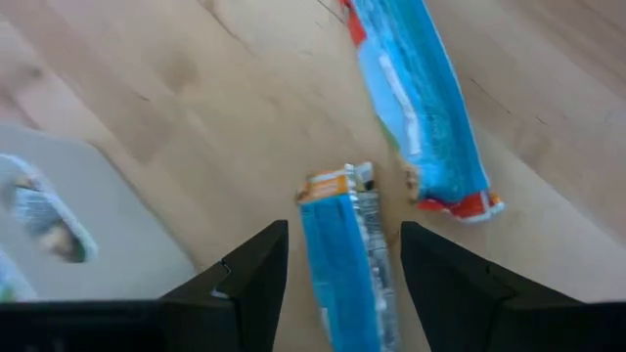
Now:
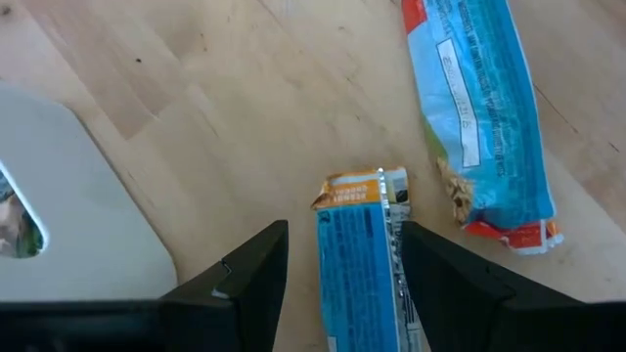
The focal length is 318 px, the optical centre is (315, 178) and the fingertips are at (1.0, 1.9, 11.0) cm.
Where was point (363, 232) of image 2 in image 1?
[338, 218]
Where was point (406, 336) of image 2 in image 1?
[382, 299]
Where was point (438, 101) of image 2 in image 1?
[387, 103]
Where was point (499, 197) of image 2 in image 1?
[439, 176]
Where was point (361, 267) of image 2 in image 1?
[340, 248]
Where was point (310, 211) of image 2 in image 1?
[295, 206]
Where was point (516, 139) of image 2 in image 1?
[447, 127]
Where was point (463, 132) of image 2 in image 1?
[407, 127]
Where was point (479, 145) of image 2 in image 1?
[419, 136]
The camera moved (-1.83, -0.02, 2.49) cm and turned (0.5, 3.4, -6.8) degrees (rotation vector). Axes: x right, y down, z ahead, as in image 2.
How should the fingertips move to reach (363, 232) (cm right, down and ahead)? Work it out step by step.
Match in image 1: (338, 218)
Lens distortion: small
With the camera's turn undone = (338, 218) rotated by (-0.5, -3.4, 6.8) degrees = (314, 222)
Parallax in x = 314 - 363 = -49 px
Pixels from centre = 314 - 315 = -1 px
Depth = (focal length · move right - pixels from centre · move ahead) / parallax = (318 · (-1.83) - (-1) · 2.49) / (-49) = (-581.94 - (-2.49)) / (-49) = -579.45 / (-49) = 11.8 cm
Right of the camera = (x - centre x) · depth / focal length = (363 - 315) · 11.8 / 318 = 1.8 cm
Down from the camera = (y - centre y) · depth / focal length = (232 - 178) · 11.8 / 318 = 2.0 cm
Offset = (right, down, depth) - fingertips = (1.8, 2.0, 11.8) - (1.0, 1.9, 11.0) = (0.8, 0.1, 0.8) cm
Would the fingertips close on that exact spot? maybe
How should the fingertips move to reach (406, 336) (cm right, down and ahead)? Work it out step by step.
Match in image 1: (382, 299)
Lens distortion: small
With the camera's turn undone = (382, 299) rotated by (-0.5, -3.4, 6.8) degrees = (348, 307)
Parallax in x = 348 - 406 = -58 px
Pixels from centre = 348 - 315 = 33 px
Depth = (focal length · move right - pixels from centre · move ahead) / parallax = (318 · (-1.83) - 33 · 2.49) / (-58) = (-581.94 - 82.17) / (-58) = -664.11 / (-58) = 11.5 cm
Right of the camera = (x - centre x) · depth / focal length = (406 - 315) · 11.5 / 318 = 3.3 cm
Down from the camera = (y - centre y) · depth / focal length = (336 - 178) · 11.5 / 318 = 5.7 cm
Offset = (right, down, depth) - fingertips = (3.3, 5.7, 11.5) - (1.0, 1.9, 11.0) = (2.3, 3.8, 0.5) cm
Would the fingertips close on that exact spot? no
